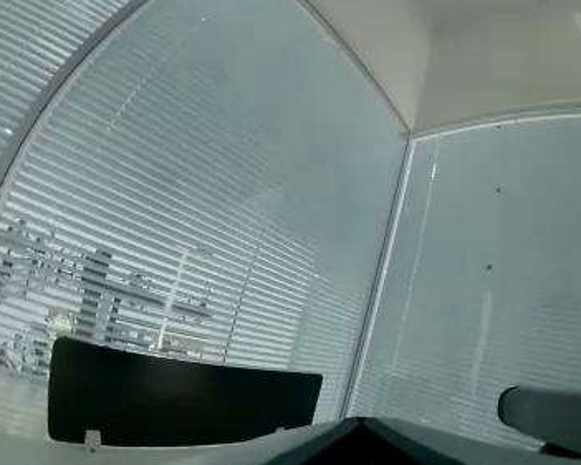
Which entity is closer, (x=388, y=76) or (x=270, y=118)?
(x=270, y=118)

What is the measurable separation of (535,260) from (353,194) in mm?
693

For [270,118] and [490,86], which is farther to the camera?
[490,86]

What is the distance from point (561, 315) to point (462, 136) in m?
0.93

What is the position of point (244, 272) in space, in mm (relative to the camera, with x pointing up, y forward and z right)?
(-102, 676, -125)

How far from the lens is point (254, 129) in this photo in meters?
0.71

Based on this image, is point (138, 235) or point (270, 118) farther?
point (270, 118)

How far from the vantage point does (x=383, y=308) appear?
94.4 cm

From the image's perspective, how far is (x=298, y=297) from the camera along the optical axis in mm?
773

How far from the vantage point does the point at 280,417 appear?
0.66 m

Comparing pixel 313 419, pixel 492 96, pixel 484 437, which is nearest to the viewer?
pixel 484 437

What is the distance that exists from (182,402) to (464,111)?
1599 mm

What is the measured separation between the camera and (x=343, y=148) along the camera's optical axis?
36.32 inches

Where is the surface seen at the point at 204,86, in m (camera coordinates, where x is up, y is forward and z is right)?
(0.370, 0.635, -0.226)

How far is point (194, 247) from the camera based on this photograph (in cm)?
60.7

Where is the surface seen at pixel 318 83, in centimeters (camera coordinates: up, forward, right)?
(52.4, 86.0, 7.4)

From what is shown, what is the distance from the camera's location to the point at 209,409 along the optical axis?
21.55 inches

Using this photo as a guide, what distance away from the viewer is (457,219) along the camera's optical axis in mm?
860

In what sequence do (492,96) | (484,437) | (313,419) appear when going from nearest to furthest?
(484,437)
(313,419)
(492,96)

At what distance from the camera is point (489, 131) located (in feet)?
3.02

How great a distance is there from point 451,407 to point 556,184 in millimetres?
902

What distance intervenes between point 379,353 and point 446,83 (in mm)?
1474

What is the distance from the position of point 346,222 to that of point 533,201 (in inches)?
27.75
